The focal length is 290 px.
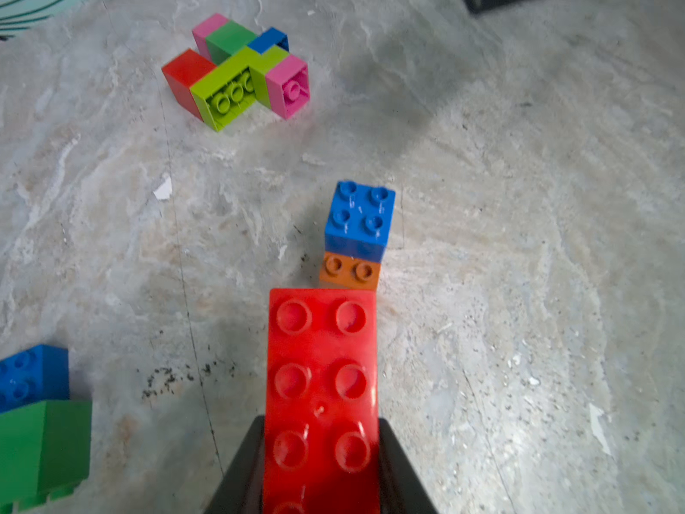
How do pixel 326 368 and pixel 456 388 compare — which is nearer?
pixel 326 368

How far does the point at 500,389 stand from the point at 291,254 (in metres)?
0.148

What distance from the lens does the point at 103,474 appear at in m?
0.146

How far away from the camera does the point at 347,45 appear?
29.8 cm

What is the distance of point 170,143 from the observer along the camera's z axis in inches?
9.58

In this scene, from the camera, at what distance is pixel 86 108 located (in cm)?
26.0

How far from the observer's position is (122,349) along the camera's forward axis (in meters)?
0.173

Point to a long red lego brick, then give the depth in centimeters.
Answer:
[322, 370], 8.2 centimeters

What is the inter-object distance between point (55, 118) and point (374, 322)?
0.358 m

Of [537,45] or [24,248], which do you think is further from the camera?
[537,45]

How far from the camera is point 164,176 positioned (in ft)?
0.750

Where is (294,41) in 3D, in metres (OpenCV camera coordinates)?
(-0.052, -0.209, 0.301)

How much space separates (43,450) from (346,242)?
177 mm

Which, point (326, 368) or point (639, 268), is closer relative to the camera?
point (326, 368)

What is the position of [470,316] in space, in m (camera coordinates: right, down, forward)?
(0.078, 0.035, 0.188)

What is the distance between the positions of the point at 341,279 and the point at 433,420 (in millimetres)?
89

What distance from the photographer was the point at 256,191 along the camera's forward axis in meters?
0.223

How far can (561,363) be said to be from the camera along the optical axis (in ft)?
0.587
